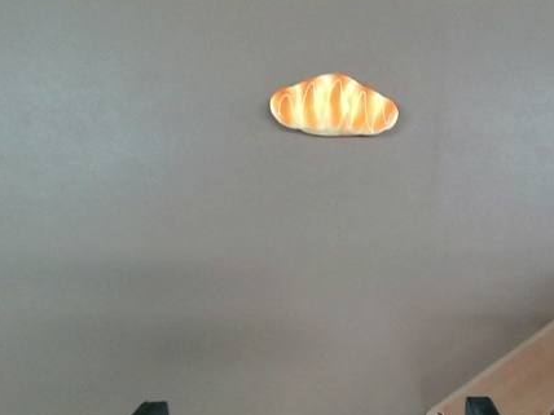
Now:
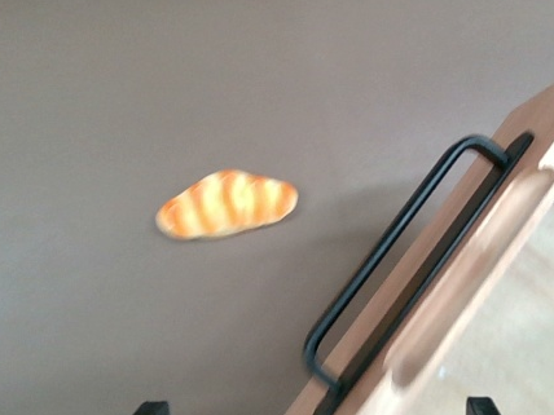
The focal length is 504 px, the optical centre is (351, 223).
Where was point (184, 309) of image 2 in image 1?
[271, 191]
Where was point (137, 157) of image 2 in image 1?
[265, 42]
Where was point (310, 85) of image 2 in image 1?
[440, 12]
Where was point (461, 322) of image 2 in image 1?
moved
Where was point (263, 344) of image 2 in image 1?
[331, 242]
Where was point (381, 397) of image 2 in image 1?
moved
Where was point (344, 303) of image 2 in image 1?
moved
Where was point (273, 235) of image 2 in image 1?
[367, 146]
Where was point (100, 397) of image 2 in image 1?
[184, 245]
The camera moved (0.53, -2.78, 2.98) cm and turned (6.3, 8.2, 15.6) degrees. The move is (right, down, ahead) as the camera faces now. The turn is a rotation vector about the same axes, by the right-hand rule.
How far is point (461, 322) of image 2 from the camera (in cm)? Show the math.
Same point in image 1: it moved, so can't triangulate
Depth by eye: about 23.9 cm
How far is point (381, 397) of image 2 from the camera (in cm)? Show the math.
Same point in image 1: it moved, so can't triangulate
Depth by eye: about 22.6 cm
